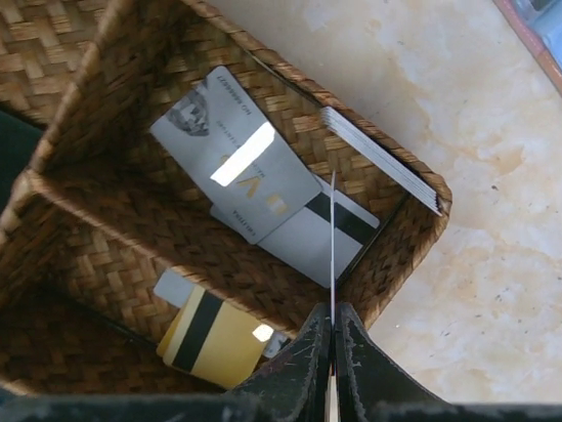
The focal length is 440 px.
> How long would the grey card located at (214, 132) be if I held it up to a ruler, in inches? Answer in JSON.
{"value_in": 3.3}
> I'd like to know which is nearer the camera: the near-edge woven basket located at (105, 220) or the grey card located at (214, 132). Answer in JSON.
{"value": "near-edge woven basket"}
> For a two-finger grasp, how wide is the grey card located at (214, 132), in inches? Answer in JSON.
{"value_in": 2.1}
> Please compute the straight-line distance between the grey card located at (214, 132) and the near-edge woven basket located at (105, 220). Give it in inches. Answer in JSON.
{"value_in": 3.2}
